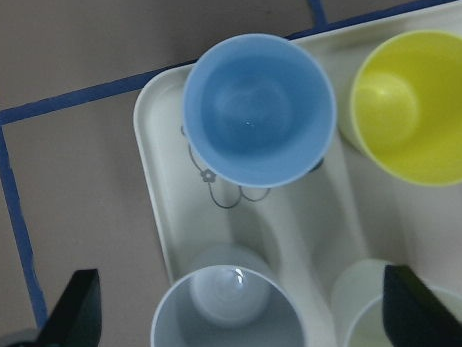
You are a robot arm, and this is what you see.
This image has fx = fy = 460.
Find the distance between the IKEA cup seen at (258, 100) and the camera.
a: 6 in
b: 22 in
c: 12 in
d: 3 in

c

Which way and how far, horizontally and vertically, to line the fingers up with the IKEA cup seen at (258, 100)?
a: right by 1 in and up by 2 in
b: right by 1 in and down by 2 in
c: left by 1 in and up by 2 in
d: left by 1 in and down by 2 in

a

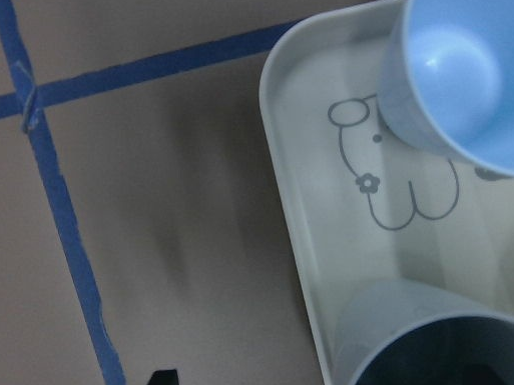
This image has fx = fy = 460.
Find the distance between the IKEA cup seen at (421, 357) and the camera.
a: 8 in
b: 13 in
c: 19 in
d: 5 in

a

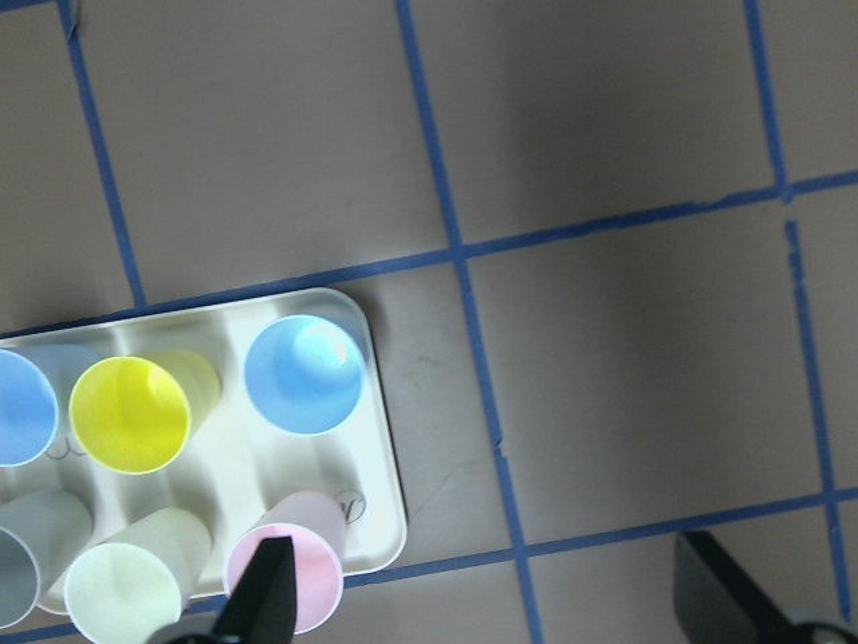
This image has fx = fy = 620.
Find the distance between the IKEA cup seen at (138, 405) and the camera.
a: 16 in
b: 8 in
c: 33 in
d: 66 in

a

